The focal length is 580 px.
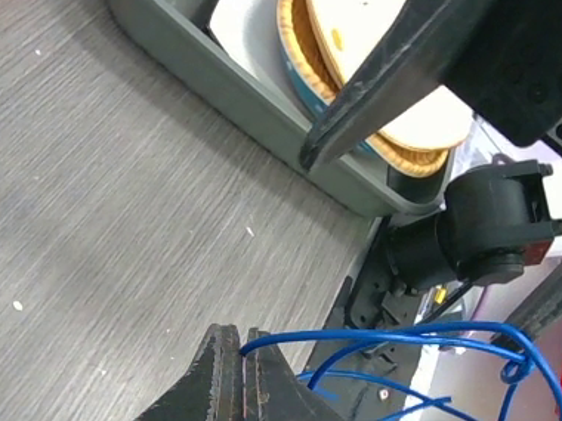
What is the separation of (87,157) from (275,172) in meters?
0.165

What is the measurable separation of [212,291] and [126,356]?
8.2cm

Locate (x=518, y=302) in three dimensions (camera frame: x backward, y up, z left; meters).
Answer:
(-0.668, -0.106, -0.271)

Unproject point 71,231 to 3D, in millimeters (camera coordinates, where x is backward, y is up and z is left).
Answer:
(-356, -13, 130)

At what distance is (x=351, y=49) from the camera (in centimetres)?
48.9

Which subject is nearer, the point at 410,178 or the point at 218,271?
the point at 218,271

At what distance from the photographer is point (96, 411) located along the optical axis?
0.324m

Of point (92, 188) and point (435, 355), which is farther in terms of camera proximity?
point (435, 355)

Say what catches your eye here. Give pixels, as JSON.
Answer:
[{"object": "blue cable", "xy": [416, 336]}]

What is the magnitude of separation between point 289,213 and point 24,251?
220 millimetres

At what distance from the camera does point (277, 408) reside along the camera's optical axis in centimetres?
8.5

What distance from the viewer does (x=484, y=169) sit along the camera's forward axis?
1.503ft

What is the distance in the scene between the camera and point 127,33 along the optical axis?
17.04 inches

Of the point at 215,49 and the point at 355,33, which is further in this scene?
the point at 355,33

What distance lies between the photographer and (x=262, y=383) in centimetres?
9.7

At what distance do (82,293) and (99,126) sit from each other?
0.390 ft

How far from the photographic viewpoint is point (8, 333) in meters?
0.309

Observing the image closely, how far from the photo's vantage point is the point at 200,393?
0.300 ft
